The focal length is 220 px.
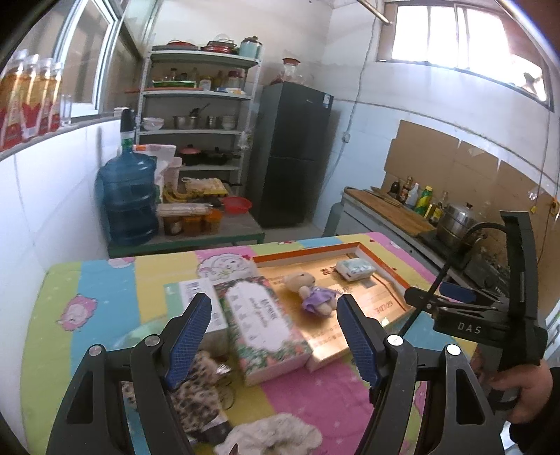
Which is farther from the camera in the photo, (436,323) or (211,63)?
(211,63)

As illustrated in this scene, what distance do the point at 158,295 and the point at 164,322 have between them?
104 mm

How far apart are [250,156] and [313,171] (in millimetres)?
694

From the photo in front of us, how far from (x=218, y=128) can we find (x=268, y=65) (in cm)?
92.5

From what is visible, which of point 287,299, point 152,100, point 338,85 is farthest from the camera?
point 338,85

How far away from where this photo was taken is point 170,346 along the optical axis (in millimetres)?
68

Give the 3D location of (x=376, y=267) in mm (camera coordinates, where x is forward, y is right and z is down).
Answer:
(482, 243, 69)

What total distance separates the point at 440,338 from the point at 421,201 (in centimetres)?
130.2

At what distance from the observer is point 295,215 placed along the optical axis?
2.377 meters

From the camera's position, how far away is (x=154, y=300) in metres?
0.302

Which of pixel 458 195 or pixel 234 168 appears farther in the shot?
pixel 234 168

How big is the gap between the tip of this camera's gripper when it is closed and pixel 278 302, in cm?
16.3

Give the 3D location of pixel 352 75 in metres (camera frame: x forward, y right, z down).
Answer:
(1.644, 0.788, -1.682)

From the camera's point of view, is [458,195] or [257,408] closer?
[257,408]

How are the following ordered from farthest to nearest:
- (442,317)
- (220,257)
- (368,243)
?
1. (368,243)
2. (220,257)
3. (442,317)

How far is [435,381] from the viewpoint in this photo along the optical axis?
0.056m

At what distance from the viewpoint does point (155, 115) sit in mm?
1586

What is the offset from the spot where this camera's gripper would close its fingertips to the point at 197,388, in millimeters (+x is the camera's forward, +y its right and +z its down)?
(31, -75, 108)

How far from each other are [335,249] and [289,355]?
0.326 metres

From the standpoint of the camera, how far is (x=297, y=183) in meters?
2.157

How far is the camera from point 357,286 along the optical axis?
41.5cm

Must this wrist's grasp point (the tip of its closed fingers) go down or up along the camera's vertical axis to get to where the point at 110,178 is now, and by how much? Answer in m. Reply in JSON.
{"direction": "up", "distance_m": 0.282}

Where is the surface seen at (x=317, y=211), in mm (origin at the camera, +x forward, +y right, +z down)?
(2474, 481, -330)

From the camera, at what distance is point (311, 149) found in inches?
78.90

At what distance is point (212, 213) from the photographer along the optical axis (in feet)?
3.300

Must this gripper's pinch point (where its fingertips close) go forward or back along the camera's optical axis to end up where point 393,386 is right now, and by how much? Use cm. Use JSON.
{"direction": "back", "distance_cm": 8.1}

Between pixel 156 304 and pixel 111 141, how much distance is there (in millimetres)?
1015
